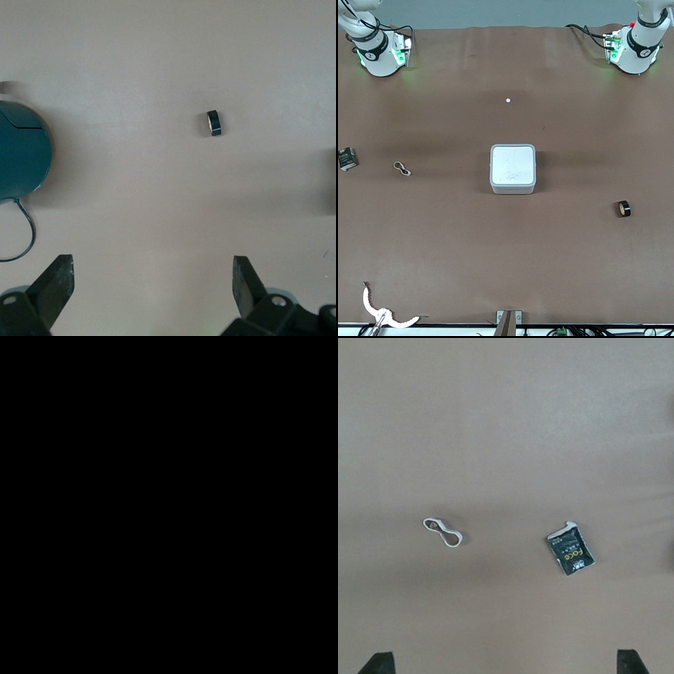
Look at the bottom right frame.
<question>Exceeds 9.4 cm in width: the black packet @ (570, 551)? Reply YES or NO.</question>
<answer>NO</answer>
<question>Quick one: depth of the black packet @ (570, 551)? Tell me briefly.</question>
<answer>About 64.7 cm.</answer>
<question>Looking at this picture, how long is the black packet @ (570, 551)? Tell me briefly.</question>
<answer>Roughly 7.8 cm at its longest.</answer>
